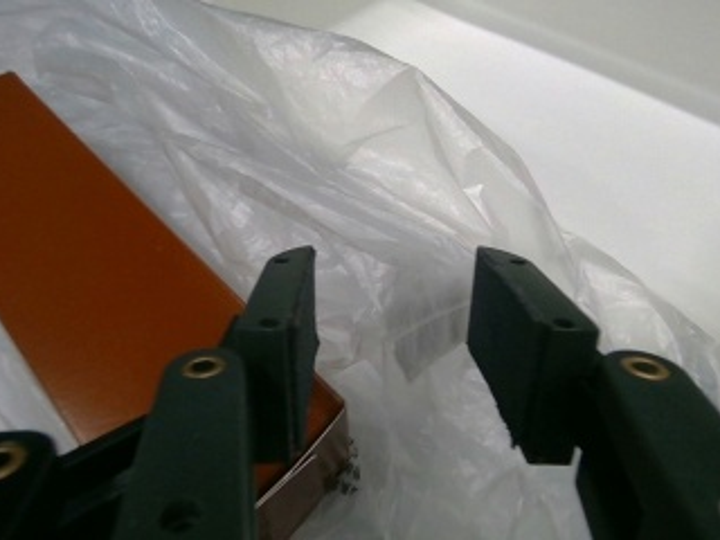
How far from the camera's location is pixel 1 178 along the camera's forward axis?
0.153 meters

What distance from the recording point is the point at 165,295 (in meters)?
0.128

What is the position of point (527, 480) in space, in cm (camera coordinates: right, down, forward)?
(4.8, 6.1, 14.1)

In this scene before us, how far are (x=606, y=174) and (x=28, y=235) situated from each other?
23.4 centimetres

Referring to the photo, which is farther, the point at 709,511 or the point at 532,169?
the point at 532,169

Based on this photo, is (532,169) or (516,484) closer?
(516,484)

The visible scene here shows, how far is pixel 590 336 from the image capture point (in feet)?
0.238

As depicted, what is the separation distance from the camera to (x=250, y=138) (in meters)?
0.234

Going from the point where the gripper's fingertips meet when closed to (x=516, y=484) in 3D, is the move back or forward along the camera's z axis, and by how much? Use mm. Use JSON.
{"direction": "forward", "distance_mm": 28}

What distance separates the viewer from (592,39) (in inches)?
11.24

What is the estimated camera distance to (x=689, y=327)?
0.604 ft

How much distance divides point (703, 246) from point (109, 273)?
8.89 inches

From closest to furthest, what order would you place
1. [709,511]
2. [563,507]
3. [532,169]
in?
1. [709,511]
2. [563,507]
3. [532,169]

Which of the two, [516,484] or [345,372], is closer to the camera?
[516,484]

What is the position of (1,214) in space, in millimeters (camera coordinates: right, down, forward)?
(-108, -17, 144)

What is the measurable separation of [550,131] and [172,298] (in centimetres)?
20.4

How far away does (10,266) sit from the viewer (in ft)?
0.439

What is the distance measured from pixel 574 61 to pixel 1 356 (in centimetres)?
31.5

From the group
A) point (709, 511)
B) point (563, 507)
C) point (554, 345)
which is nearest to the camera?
point (709, 511)

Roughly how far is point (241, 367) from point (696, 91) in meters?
0.299

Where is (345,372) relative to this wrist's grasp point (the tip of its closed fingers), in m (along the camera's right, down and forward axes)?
(-0.012, 0.028, 0.054)

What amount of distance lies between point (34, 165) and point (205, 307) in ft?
0.277

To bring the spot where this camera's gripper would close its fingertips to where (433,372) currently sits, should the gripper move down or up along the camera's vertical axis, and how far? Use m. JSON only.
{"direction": "down", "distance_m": 0.029}

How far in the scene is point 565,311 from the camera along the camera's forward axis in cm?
7.8

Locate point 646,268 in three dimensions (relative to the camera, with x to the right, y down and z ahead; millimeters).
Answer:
(117, 0, 200)

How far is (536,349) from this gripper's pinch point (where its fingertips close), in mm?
43

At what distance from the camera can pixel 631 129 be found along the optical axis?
0.250 meters
